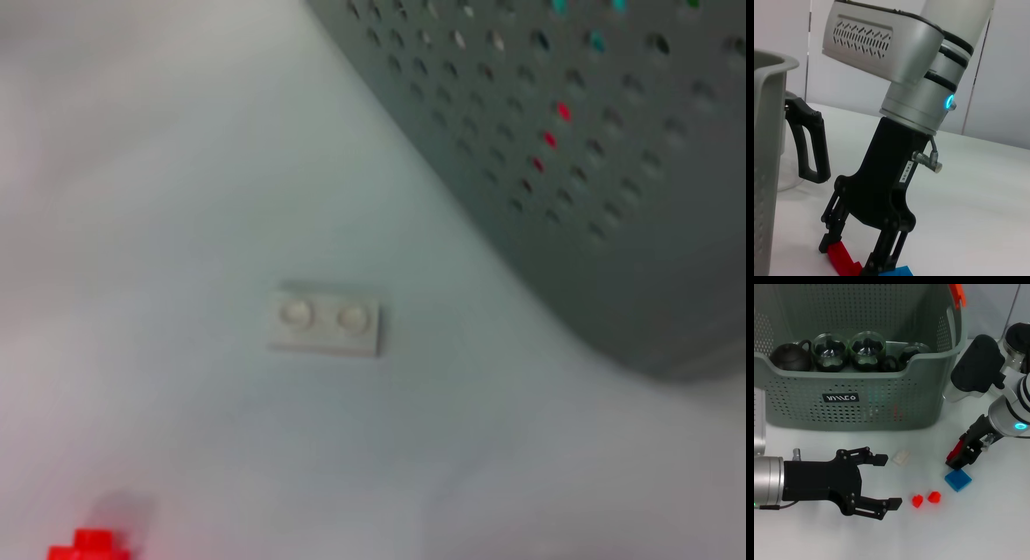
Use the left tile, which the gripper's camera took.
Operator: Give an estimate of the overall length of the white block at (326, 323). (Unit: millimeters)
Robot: It comes to about 30 mm.
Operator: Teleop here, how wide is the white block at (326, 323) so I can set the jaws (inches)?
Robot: That'd be about 0.7 in.
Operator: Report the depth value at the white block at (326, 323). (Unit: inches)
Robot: The camera is 7.9 in from the white block at (326, 323).
